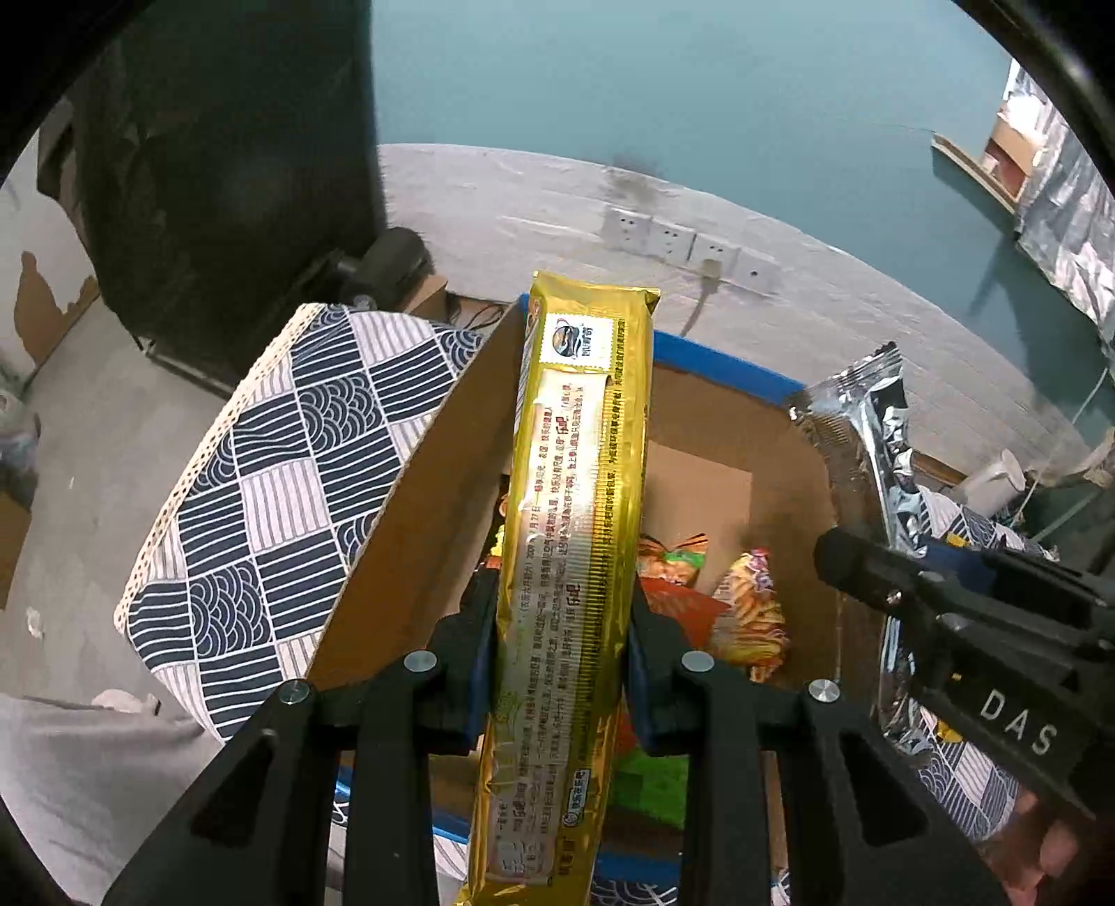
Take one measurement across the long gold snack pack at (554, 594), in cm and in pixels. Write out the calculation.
Real span ≈ 2.9 cm
Opposite edges: (500, 588), (629, 603)
Span in pixels = sqrt((629 - 500)^2 + (603 - 588)^2) = 130 px
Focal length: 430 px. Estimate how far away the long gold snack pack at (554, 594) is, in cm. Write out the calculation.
Depth = focal length * real span / span in pixels = 430 * 2.9 / 130 = 9.6 cm
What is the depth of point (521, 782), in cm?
8.1
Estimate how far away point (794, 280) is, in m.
0.664
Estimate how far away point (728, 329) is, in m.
0.813
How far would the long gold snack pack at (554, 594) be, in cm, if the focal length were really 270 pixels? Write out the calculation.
Depth = focal length * real span / span in pixels = 270 * 2.9 / 130 = 6.0 cm
